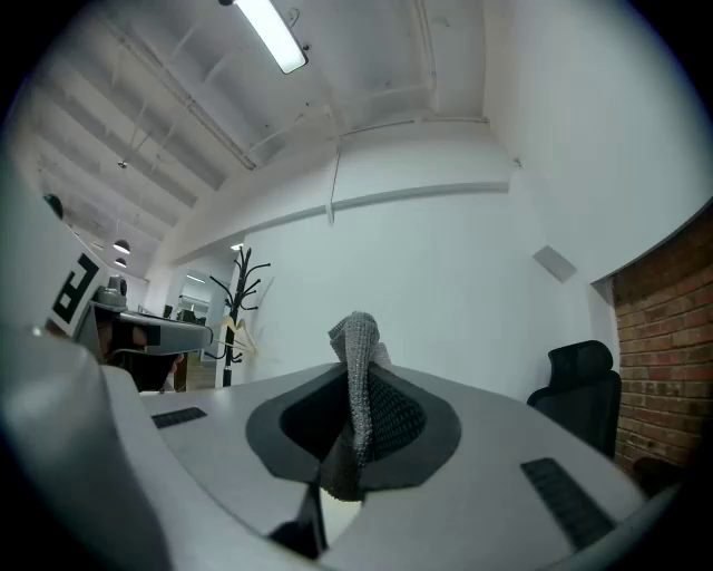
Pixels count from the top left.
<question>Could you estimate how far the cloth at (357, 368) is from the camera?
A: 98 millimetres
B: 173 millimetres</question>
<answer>A</answer>
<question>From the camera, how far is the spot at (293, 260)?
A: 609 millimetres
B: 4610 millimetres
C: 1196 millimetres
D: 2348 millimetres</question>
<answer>C</answer>
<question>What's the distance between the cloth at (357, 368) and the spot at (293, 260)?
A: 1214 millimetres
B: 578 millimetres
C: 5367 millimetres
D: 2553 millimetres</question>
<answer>A</answer>
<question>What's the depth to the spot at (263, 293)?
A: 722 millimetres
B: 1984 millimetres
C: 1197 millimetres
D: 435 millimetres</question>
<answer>C</answer>
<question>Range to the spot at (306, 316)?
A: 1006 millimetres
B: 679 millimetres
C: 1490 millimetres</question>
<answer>A</answer>
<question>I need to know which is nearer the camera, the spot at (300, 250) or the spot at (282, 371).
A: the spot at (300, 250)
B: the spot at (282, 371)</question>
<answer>B</answer>
